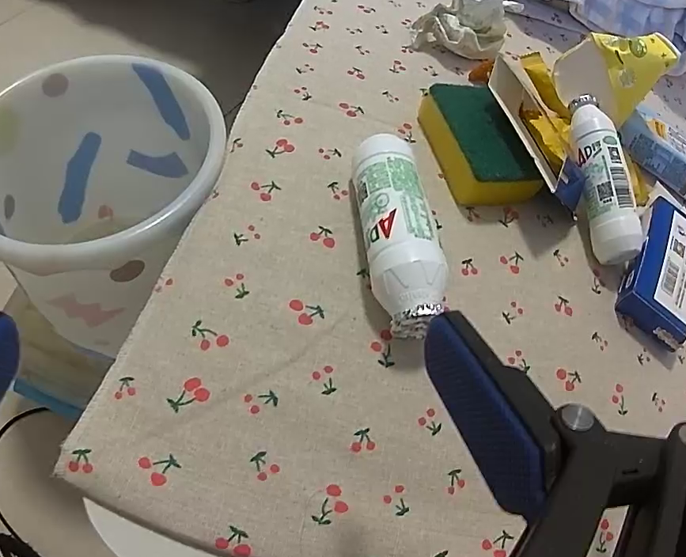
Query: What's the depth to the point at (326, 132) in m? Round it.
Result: 0.30 m
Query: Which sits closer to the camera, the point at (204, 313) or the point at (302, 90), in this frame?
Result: The point at (204, 313)
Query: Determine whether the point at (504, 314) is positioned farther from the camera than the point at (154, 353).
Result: Yes
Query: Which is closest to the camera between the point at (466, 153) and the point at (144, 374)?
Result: The point at (144, 374)
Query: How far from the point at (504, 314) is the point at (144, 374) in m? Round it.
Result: 0.19 m
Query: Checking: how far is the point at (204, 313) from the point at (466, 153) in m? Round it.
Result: 0.18 m
